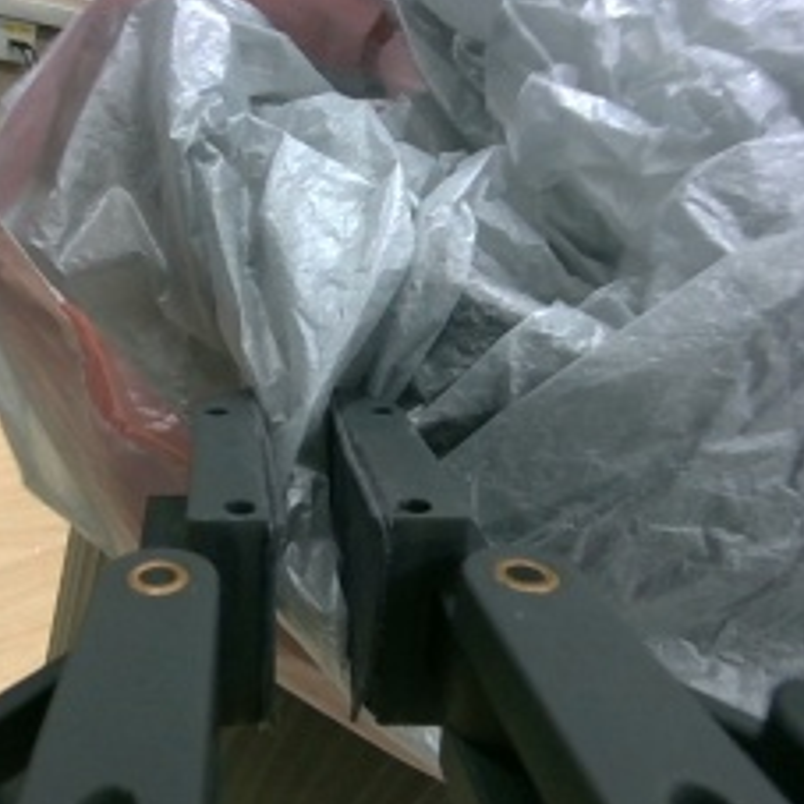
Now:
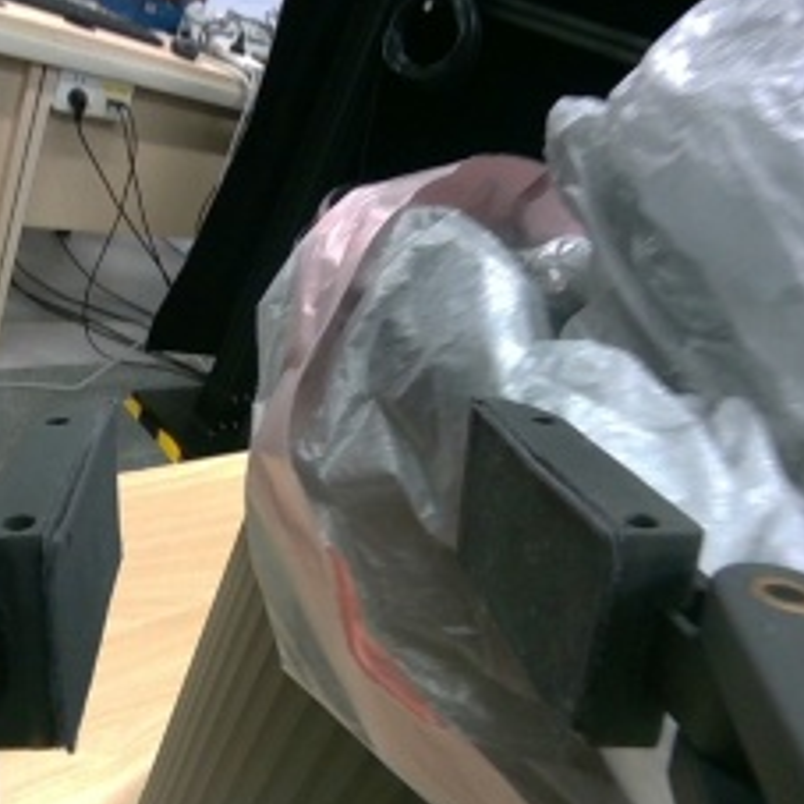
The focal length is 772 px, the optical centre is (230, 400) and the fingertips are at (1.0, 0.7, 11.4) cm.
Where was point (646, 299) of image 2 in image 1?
[456, 92]
